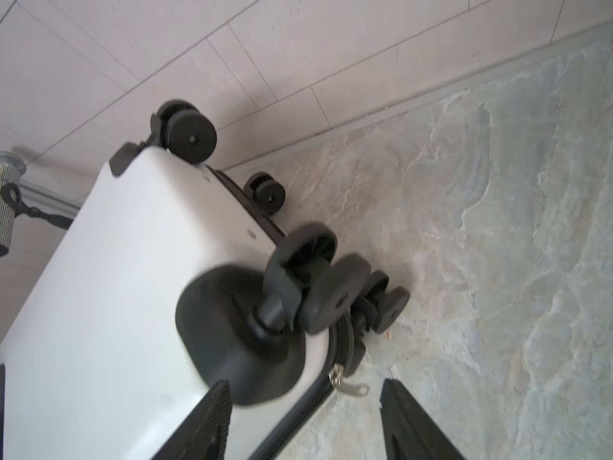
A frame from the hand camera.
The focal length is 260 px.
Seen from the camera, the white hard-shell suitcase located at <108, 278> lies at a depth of 215 mm.
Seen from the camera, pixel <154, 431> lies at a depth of 149 mm.
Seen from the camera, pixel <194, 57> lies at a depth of 377 mm.
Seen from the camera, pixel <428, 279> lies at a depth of 308 mm.
